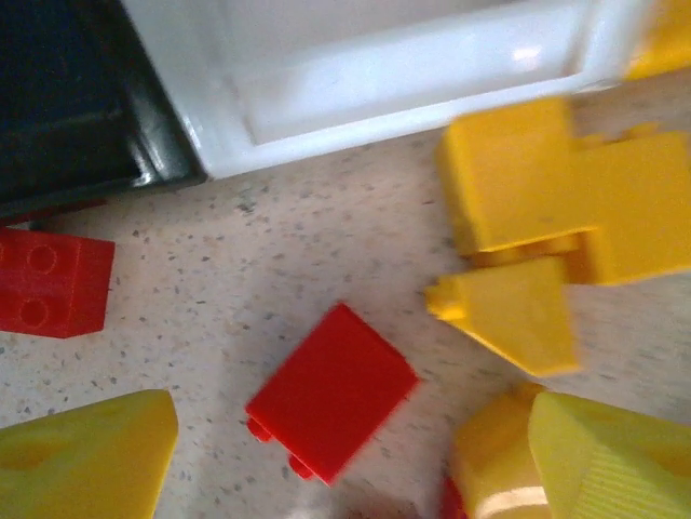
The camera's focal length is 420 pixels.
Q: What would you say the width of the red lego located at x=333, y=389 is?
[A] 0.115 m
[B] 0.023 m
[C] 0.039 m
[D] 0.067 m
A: C
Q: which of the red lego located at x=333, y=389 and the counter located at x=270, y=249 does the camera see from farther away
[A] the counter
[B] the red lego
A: A
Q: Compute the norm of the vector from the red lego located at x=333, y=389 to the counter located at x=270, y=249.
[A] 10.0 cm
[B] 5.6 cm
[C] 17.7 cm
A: B
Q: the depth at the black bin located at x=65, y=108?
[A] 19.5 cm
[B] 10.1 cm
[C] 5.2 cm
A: B
